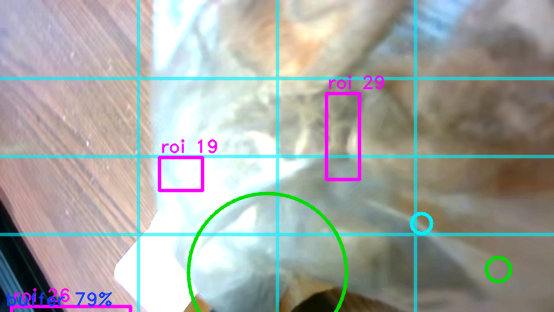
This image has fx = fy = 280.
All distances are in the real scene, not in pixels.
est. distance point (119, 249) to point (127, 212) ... 4 centimeters
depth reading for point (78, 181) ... 22 centimeters
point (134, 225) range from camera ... 19 centimeters
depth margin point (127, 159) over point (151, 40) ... 3 centimeters
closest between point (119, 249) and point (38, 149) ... Point (119, 249)
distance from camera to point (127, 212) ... 19 centimeters
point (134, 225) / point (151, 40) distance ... 12 centimeters
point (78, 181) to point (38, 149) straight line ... 6 centimeters
